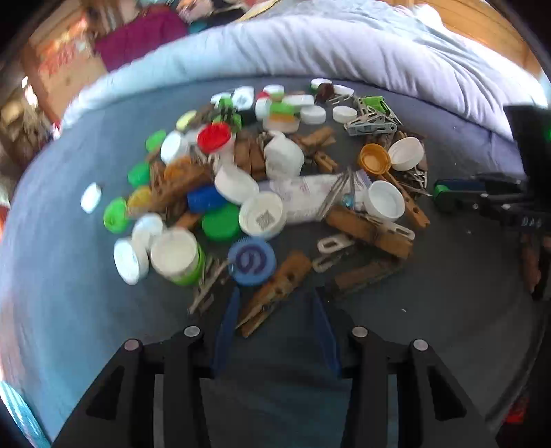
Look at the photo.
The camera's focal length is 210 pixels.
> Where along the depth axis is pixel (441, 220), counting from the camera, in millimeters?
144 millimeters
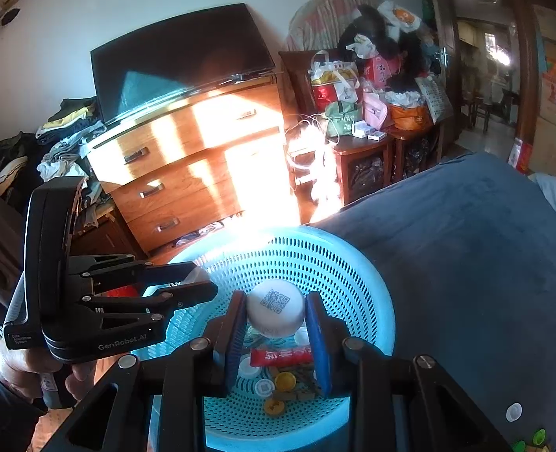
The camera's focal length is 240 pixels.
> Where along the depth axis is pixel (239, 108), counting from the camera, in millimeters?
877 millimeters
